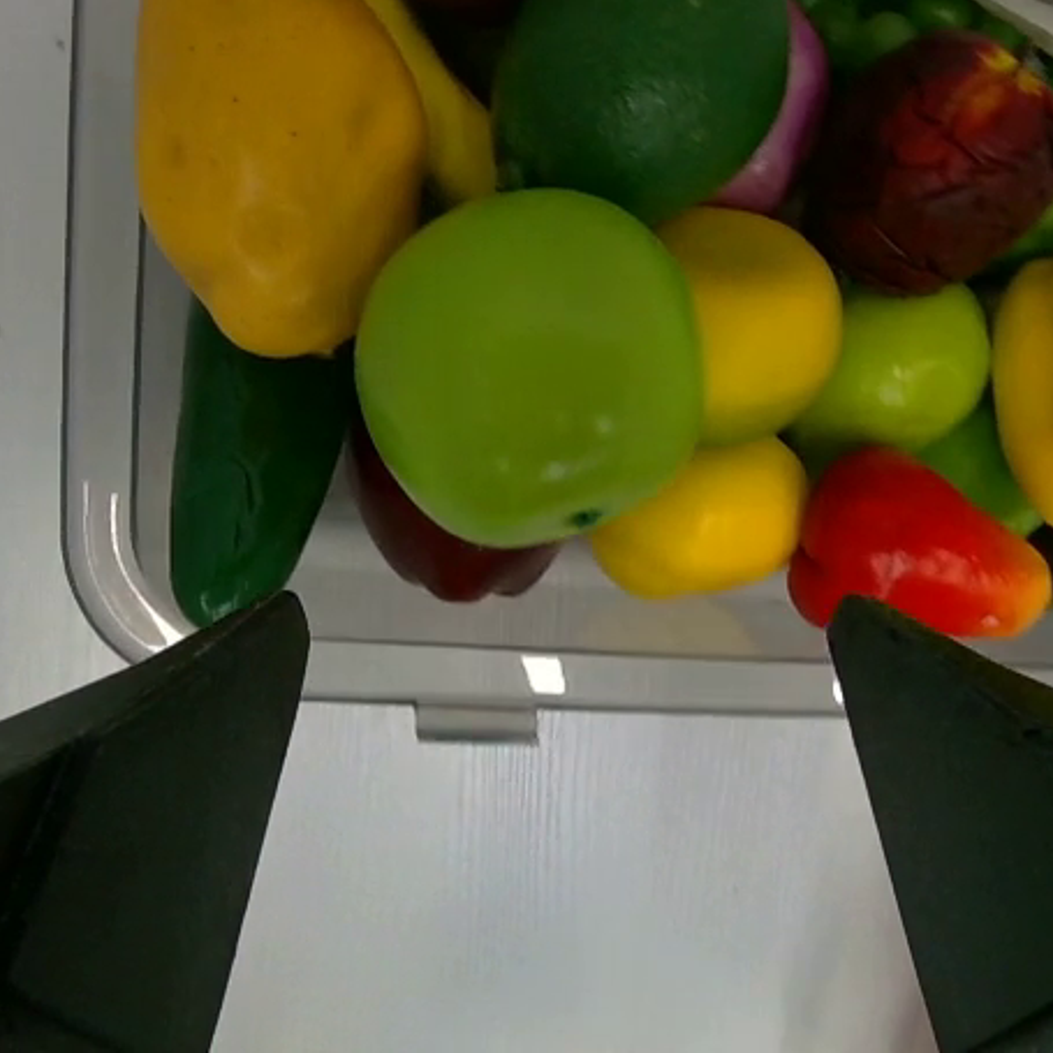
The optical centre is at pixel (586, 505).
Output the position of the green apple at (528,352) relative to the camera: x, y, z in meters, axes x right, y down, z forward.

(-0.012, -0.031, 0.183)

